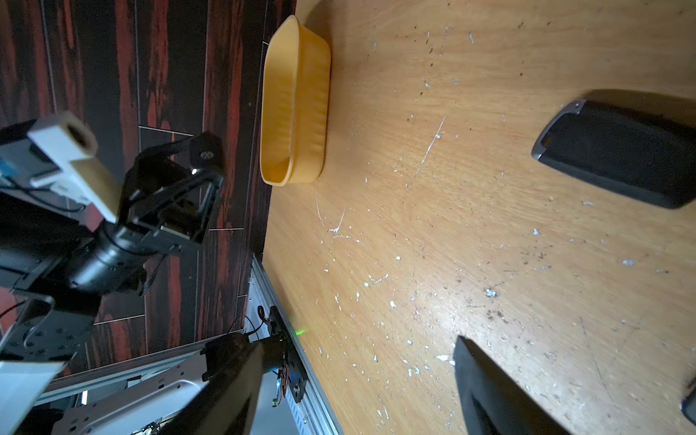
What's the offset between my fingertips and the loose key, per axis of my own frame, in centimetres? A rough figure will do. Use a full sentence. Expressed in the hand's own frame, the displacement to the loose key is 14 cm right, 6 cm up and 7 cm forward.
